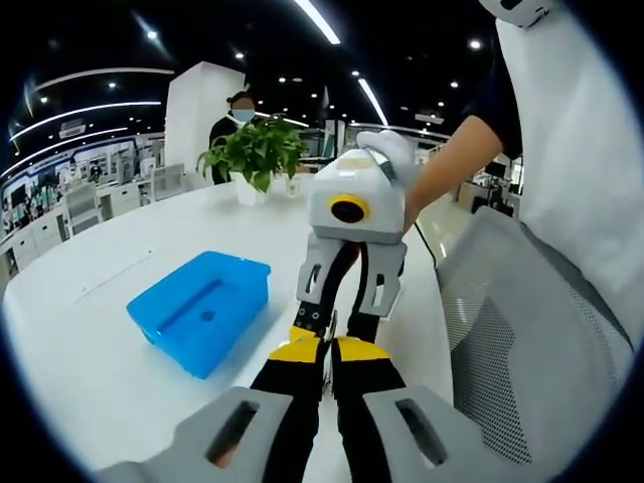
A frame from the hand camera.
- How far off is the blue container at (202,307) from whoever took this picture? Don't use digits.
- ten inches
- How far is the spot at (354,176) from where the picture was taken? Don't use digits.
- five inches
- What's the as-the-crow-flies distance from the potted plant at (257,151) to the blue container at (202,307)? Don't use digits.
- twenty inches
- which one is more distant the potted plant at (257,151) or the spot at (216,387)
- the potted plant at (257,151)
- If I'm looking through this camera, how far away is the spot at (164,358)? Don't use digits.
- six inches
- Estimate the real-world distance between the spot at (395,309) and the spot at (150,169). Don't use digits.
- one hundred forty-two inches
